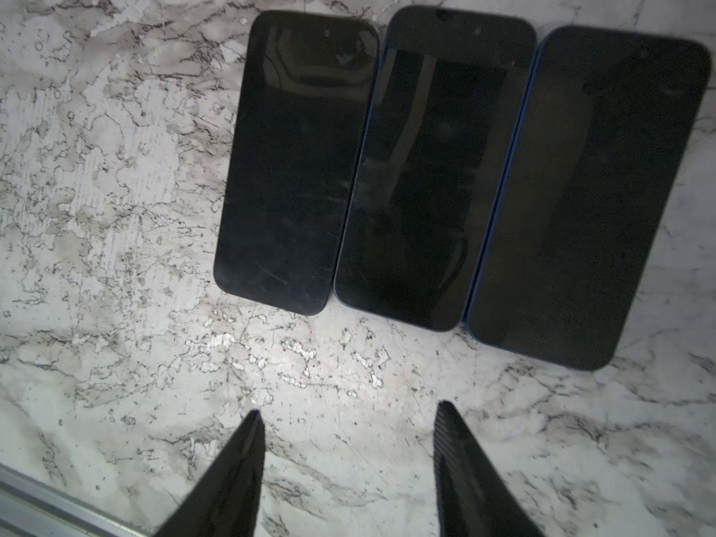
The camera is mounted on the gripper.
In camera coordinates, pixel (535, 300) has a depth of 160 millimetres.
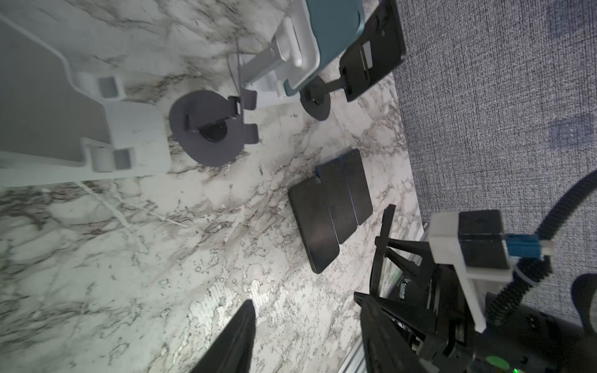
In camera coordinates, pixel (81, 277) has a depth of 173 millimetres.
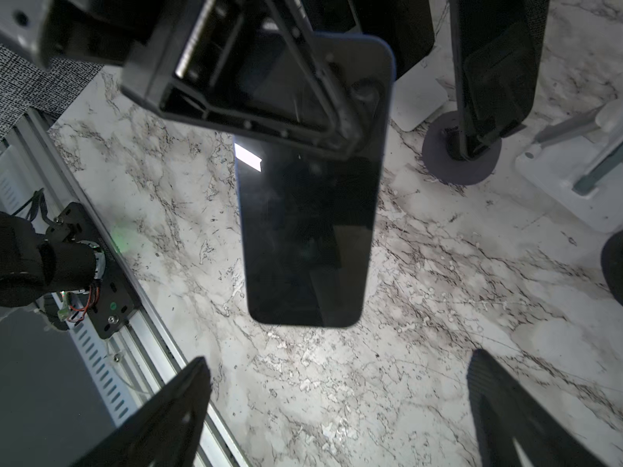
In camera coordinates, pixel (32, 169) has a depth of 466 millimetres.
